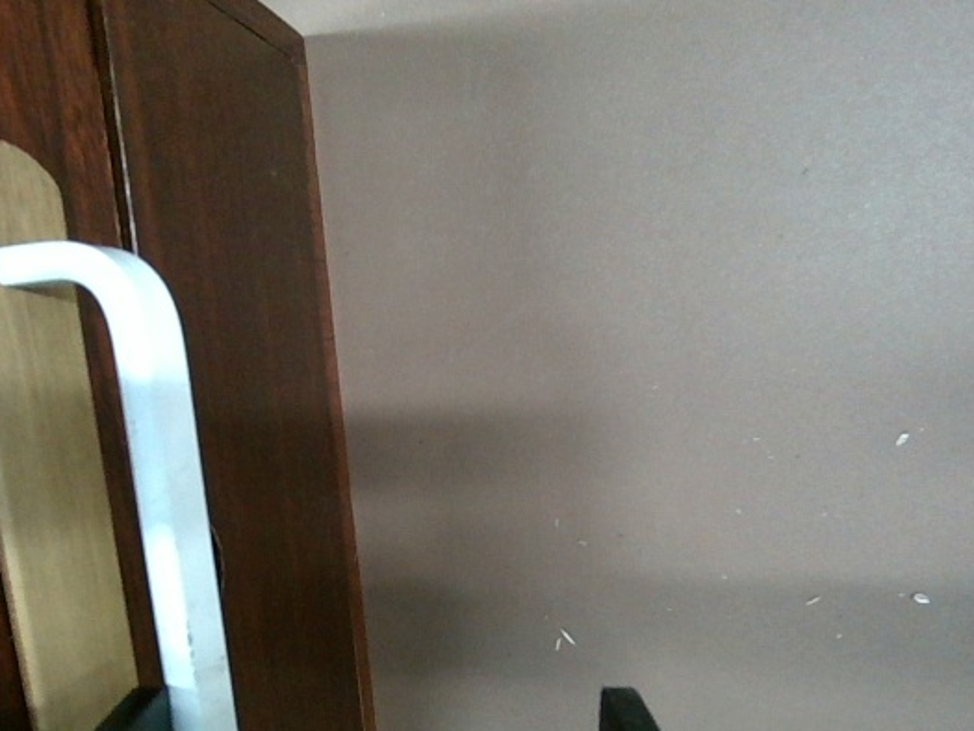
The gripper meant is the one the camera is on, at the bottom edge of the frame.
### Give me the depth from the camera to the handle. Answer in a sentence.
It's roughly 131 mm from the lens.

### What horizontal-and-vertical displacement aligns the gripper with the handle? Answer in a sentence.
Translate 44 mm left and 94 mm up.

